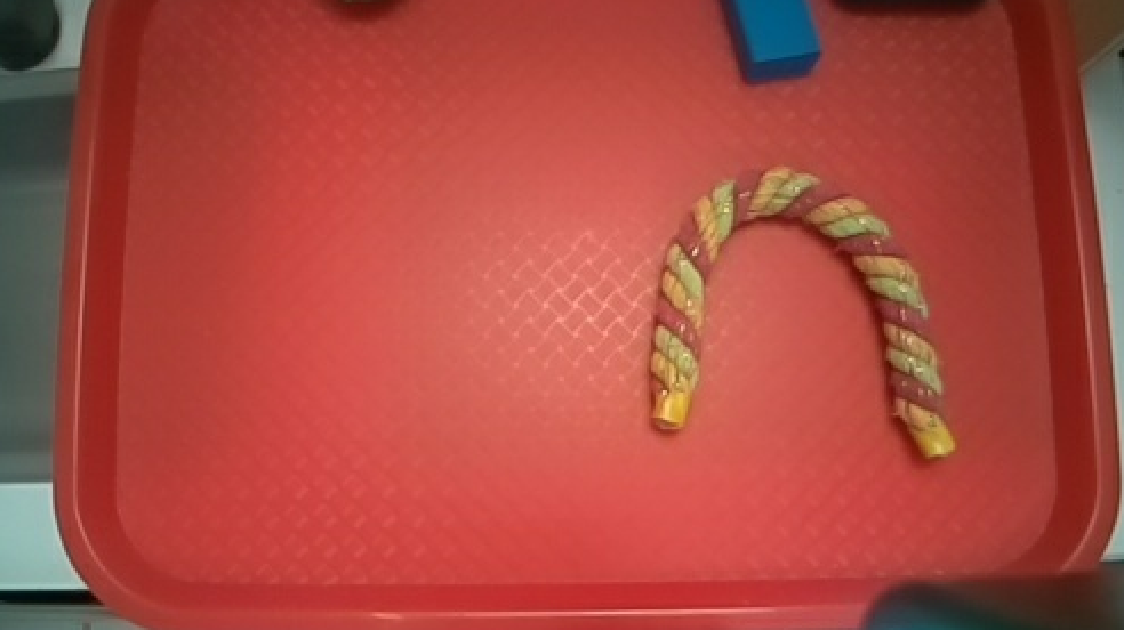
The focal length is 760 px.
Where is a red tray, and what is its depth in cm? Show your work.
Pixel: (346, 329)
Edge pixels: (65, 266), (1098, 259)
Size in the image = √((1098 − 65)² + (266 − 259)²) = 1033 px
Actual size ≈ 41.5 cm
Distance = focal length × actual size / size in the image = 760 × 41.5 / 1033 = 30.5 cm
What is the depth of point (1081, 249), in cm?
29.3
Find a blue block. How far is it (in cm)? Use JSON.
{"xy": [766, 1], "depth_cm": 30.1}
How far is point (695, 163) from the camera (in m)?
0.308
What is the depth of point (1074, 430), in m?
0.295
